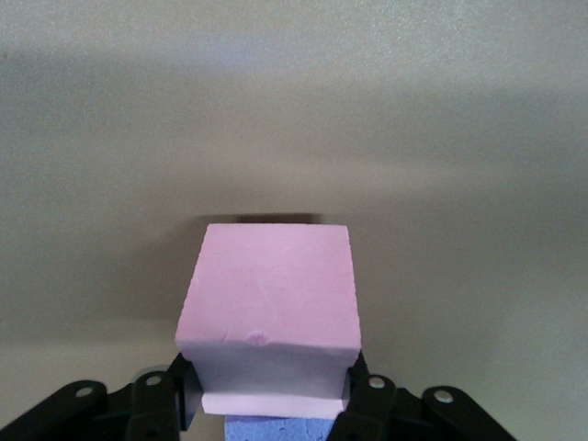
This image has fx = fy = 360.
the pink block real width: 6 cm.
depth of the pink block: 12 cm.
